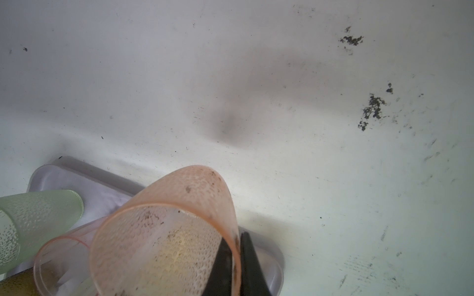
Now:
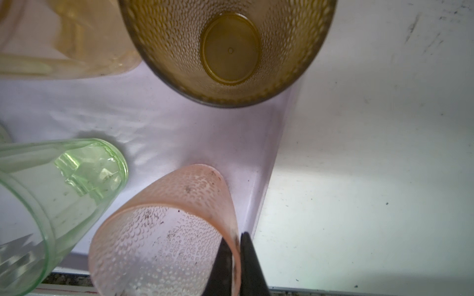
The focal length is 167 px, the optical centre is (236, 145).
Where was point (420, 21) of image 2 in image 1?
[347, 280]
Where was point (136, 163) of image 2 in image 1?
out of view
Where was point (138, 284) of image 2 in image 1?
moved
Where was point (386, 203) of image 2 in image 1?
out of view
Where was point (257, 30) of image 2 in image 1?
hidden
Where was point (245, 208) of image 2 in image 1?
out of view
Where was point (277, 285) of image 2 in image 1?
out of view
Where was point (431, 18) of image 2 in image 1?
[353, 280]
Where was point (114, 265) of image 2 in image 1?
moved
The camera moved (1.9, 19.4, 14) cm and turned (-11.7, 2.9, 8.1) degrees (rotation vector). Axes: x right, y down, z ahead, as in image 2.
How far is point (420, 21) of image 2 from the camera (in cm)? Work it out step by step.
Match in image 1: (347, 280)
Lens distortion: small, but non-square pixels can throw off triangulation
Depth: about 12.9 cm
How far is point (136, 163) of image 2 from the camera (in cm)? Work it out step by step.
Match in image 1: out of view, so can't triangulate
Depth: about 14.8 cm
